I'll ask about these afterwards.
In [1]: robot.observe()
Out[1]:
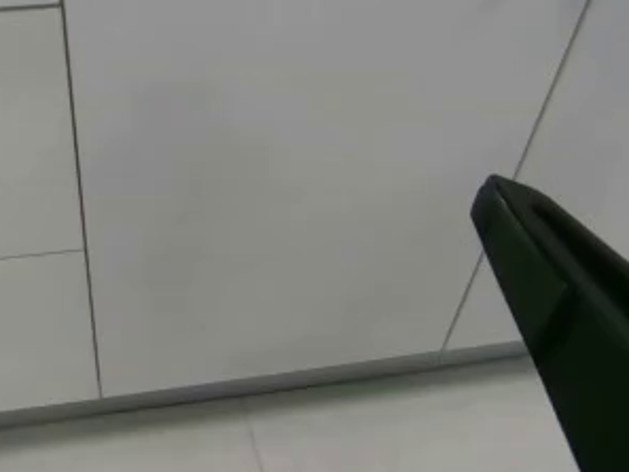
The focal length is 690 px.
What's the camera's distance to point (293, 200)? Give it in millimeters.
605mm
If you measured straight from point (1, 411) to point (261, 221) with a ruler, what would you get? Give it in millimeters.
389mm
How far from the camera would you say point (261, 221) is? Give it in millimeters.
608mm
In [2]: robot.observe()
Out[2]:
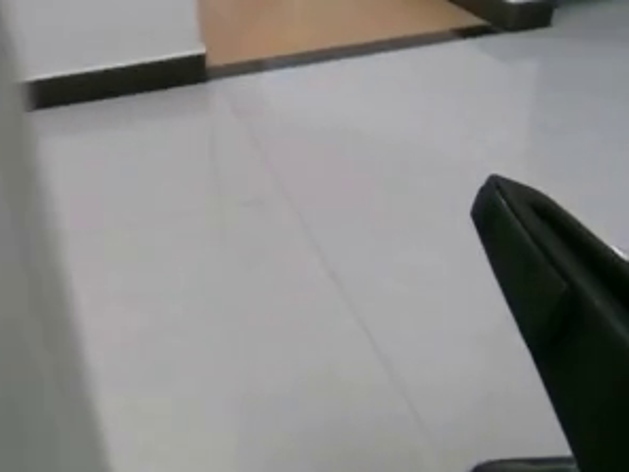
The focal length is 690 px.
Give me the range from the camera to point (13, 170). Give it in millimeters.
311mm
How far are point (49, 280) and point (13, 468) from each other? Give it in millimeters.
131mm
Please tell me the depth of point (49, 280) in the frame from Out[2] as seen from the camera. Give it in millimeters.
345mm
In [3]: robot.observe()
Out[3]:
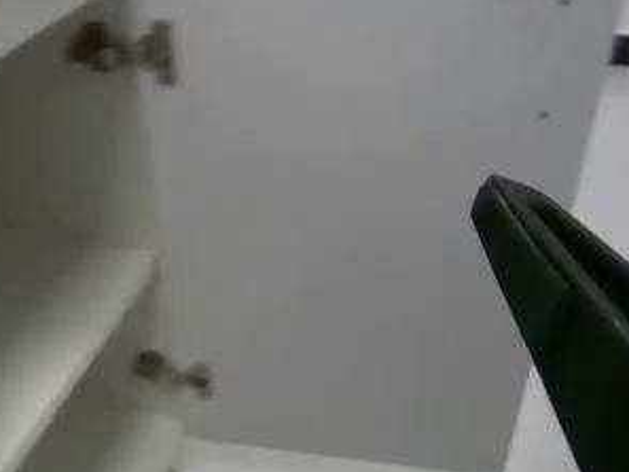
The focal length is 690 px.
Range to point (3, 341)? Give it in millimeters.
621mm
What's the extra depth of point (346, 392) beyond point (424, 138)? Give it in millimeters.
173mm
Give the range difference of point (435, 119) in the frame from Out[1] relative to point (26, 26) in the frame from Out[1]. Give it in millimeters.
165mm
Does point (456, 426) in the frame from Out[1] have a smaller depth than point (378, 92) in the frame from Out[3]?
No
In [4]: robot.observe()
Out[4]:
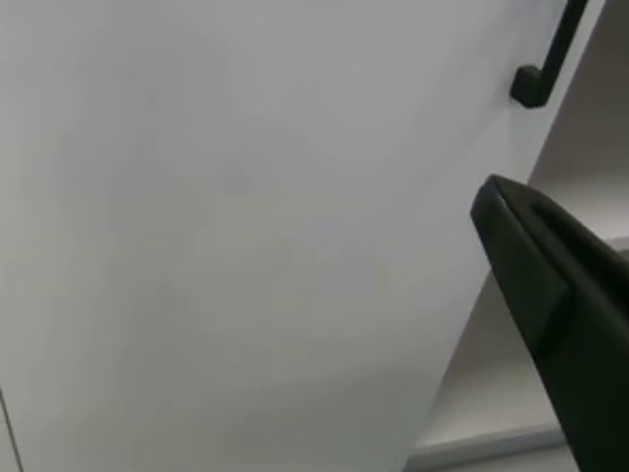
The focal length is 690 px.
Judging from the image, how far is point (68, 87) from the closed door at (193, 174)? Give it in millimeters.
95mm
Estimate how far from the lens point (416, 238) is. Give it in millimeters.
526mm
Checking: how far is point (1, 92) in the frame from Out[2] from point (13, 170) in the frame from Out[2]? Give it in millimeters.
38mm
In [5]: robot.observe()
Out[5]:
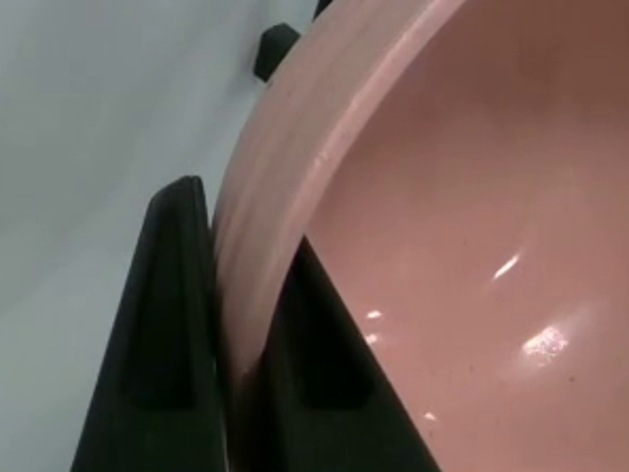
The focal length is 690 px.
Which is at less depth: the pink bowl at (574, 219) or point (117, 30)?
The pink bowl at (574, 219)
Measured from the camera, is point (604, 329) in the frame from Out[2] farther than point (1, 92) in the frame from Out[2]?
No
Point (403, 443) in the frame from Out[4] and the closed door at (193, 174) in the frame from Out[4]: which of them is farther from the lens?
Point (403, 443) in the frame from Out[4]
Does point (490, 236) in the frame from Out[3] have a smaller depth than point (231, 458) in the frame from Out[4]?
Yes
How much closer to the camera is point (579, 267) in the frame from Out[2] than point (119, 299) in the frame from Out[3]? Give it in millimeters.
566mm
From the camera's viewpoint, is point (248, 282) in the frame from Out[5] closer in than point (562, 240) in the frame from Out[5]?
Yes
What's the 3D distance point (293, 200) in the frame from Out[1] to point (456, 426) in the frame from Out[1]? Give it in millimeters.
410mm
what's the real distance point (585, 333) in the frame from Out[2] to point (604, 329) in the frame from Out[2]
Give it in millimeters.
4mm
